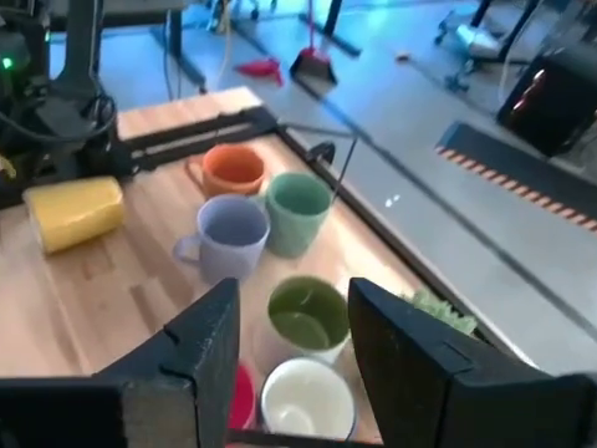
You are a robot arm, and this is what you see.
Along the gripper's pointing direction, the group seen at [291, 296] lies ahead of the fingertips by 31.4cm.
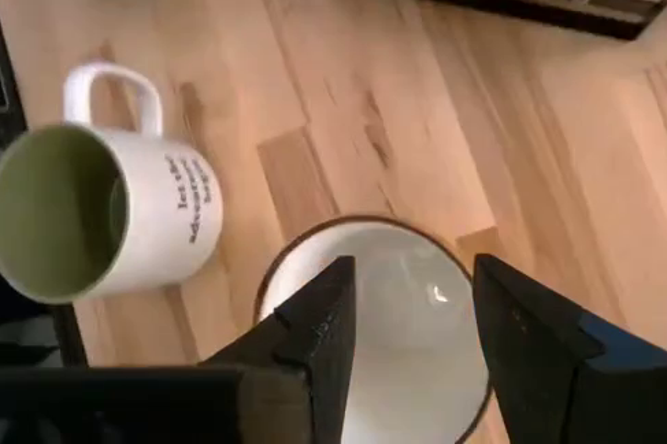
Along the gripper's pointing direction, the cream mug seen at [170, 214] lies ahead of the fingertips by 13.1cm.
